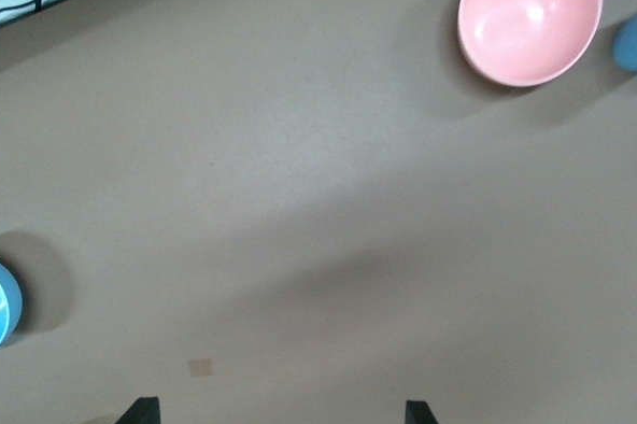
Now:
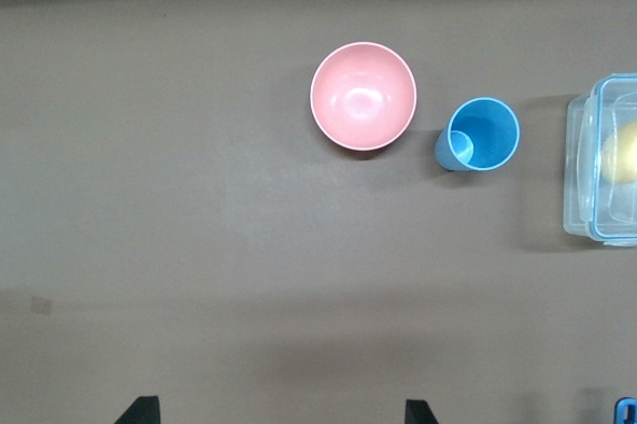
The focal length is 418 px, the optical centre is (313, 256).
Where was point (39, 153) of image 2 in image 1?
[144, 205]
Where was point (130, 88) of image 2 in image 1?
[222, 96]
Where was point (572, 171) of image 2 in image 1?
out of view
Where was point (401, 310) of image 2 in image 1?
[607, 257]
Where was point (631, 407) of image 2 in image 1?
out of view
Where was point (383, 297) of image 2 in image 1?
[582, 248]
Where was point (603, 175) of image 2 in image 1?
out of view
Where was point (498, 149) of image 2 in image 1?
out of view
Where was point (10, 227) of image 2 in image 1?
[141, 295]
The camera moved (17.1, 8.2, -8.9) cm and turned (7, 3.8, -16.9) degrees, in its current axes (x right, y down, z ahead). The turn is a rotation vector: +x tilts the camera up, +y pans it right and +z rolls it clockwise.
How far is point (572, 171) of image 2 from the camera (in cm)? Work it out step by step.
In image 1: out of view, so can't triangulate
Estimated depth ≈ 56.9 cm
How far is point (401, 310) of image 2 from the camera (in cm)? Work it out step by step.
In image 1: (607, 257)
Lens distortion: small
Without the rotation = (607, 257) rotated by (-7, -3.8, 16.9) degrees = (553, 386)
Parallax in x = 553 − 401 = 152 px
Pixels from centre = 553 − 313 = 240 px
Depth = (focal length × move right − pixels from centre × move ahead) / parallax = (418 × 17.1 − 240 × (-8.9)) / 152 = (7147.8 − (-2136)) / 152 = 9283.8 / 152 = 61.1 cm
